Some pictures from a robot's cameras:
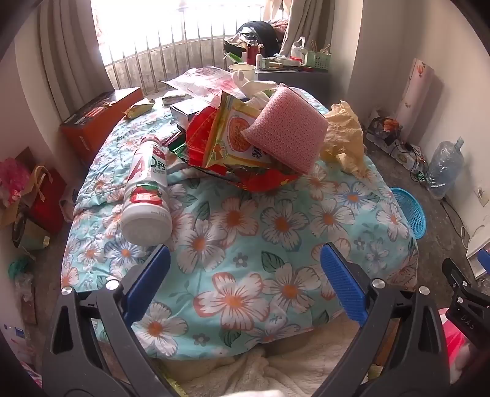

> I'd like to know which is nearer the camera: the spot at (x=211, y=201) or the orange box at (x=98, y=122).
That would be the spot at (x=211, y=201).
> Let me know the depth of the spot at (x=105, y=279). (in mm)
It's about 176 millimeters away.
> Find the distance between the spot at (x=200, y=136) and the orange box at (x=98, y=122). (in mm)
About 887 millimeters.
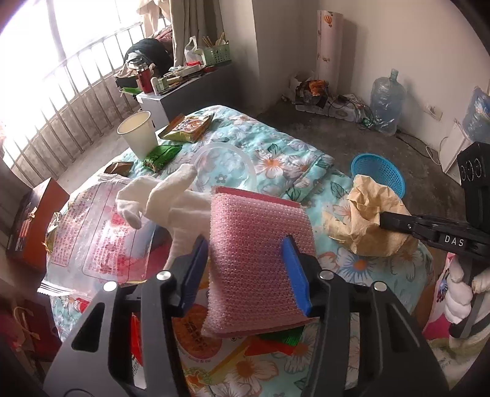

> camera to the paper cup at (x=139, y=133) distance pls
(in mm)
287 millimeters from the camera.
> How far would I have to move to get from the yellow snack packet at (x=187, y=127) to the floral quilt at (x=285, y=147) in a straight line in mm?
approx 206 millimeters
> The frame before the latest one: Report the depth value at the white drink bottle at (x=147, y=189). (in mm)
The camera is 200 millimeters from the white drink bottle at (x=147, y=189).
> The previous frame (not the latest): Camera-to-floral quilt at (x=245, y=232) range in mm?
I'd say 229 millimeters.
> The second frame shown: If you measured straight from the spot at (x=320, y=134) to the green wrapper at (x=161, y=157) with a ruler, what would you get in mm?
Straight line: 1037 millimeters.
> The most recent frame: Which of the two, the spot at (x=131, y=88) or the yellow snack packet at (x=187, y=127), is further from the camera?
The spot at (x=131, y=88) lies farther out.
